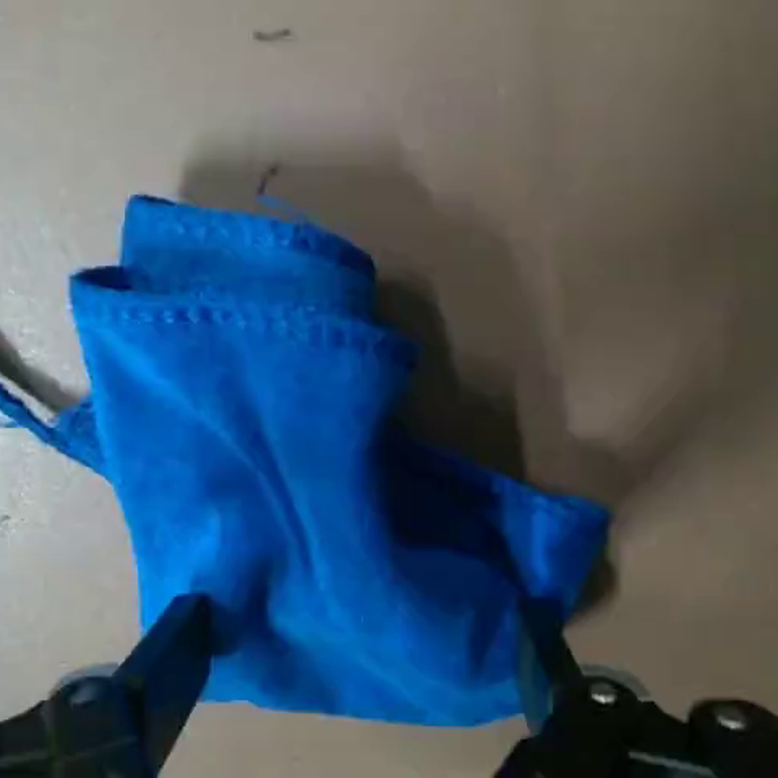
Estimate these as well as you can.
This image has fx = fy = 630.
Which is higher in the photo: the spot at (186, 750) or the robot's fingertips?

The robot's fingertips

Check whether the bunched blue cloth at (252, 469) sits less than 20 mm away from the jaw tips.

No

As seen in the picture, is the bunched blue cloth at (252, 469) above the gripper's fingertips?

Yes

